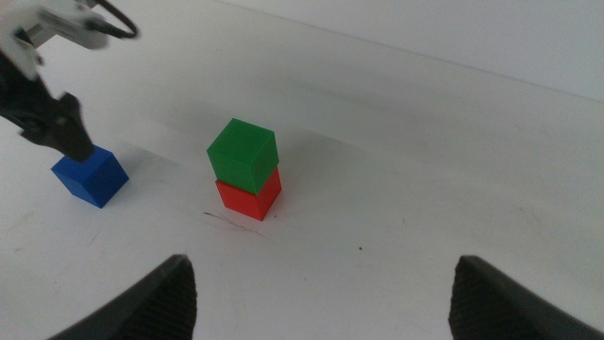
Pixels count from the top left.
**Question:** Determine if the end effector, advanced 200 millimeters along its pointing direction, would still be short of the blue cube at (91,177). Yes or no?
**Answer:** Yes.

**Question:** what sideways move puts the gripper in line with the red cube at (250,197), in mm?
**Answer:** left 62

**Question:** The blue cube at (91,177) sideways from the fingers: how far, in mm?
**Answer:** left 242

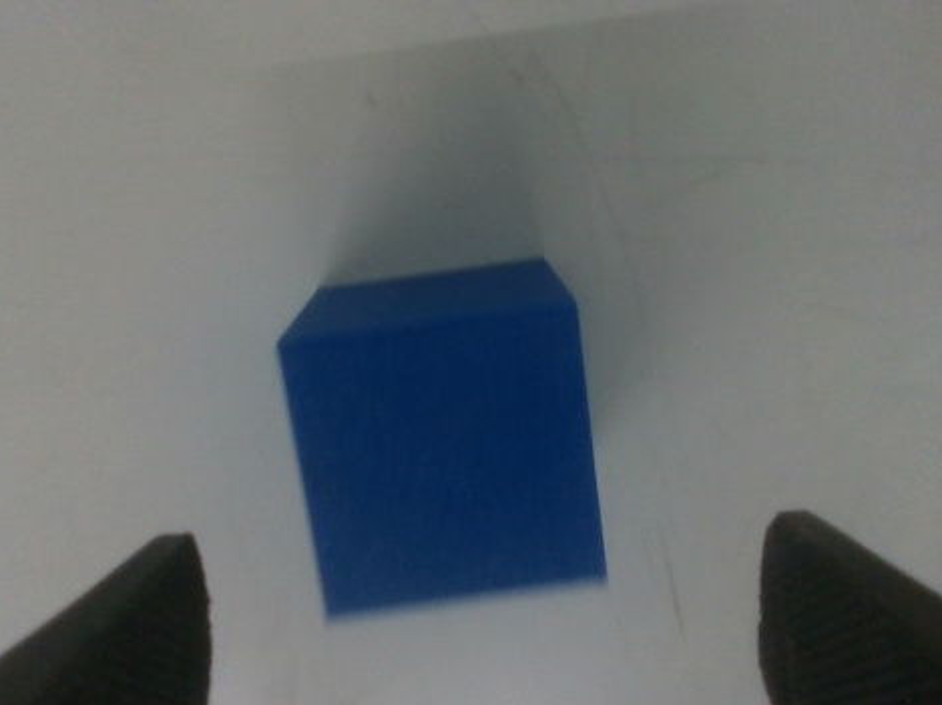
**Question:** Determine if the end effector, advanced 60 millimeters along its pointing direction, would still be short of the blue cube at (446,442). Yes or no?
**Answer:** No.

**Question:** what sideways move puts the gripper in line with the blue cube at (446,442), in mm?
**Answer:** left 7

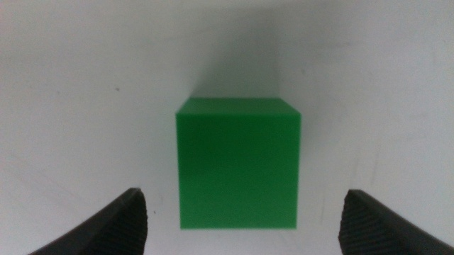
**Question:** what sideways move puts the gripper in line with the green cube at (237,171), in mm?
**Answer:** left 2

